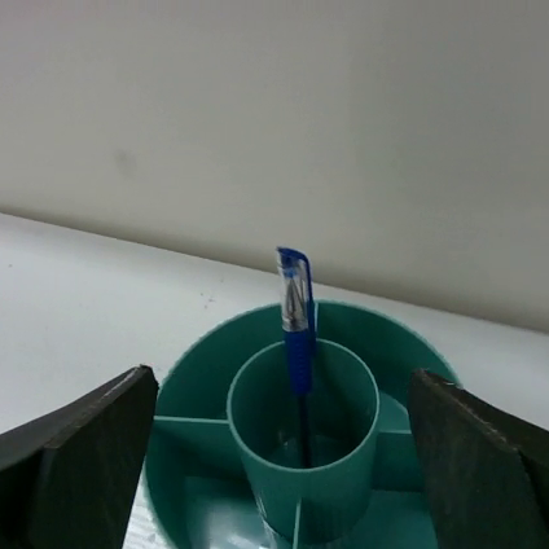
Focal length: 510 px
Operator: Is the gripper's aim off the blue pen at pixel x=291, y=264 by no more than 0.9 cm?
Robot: nope
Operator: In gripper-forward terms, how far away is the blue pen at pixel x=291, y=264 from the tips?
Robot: 6.7 cm
